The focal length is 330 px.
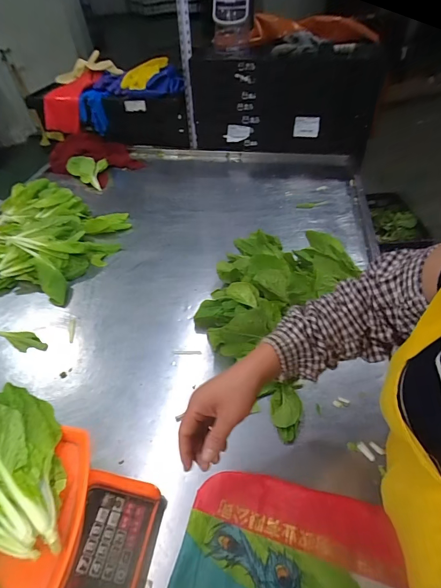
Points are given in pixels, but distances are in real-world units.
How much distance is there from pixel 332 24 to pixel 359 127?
12.78 inches

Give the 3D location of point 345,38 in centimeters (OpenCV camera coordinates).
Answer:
(38.5, -78.5, 102.0)

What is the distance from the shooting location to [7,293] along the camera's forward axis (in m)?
0.817

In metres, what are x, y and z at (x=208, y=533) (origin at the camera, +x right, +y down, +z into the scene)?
(-0.016, 0.326, 0.453)

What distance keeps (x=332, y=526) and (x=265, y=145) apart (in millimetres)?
1092

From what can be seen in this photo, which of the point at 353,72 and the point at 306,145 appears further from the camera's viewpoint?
the point at 306,145

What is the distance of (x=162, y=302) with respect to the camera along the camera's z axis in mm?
757

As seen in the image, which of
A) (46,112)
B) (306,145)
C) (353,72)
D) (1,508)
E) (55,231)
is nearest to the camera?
(1,508)

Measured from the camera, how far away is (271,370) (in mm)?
393

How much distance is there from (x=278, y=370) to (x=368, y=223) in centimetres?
66.3

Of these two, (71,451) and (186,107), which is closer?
(71,451)

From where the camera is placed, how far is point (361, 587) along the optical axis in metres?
0.410

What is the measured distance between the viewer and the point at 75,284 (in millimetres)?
822

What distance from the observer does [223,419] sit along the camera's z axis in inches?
14.68

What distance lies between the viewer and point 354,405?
1.871 ft

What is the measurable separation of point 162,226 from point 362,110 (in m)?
0.719

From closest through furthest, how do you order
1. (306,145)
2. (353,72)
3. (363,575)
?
1. (363,575)
2. (353,72)
3. (306,145)

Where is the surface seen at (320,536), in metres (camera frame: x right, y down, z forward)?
(0.132, 0.322, 0.441)

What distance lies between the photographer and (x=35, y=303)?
2.563 ft

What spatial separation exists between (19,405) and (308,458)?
1.446 ft

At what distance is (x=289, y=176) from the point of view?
3.698ft

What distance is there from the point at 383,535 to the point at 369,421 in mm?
158

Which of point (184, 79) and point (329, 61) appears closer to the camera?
point (329, 61)
